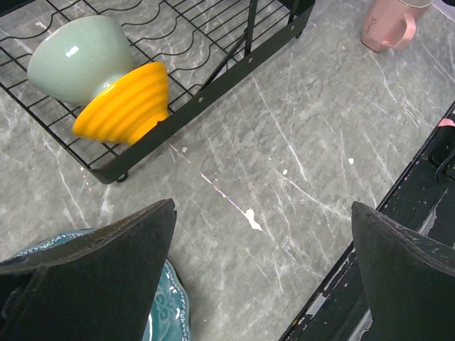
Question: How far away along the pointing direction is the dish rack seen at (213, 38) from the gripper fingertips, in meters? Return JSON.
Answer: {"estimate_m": 0.393}

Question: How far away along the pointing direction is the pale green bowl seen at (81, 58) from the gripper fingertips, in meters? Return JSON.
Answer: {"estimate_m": 0.213}

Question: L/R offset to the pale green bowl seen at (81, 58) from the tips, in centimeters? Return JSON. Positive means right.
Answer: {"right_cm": -20.0}

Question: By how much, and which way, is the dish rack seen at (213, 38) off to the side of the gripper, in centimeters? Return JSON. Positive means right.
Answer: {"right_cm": -9.5}

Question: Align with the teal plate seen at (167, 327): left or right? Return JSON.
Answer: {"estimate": "left"}

